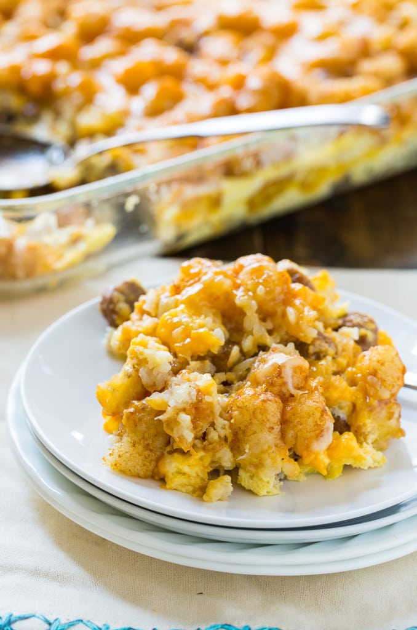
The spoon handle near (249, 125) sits 0.62 meters from the camera.
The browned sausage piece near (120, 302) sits 0.48 meters from the camera.
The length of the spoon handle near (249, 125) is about 0.16 meters.
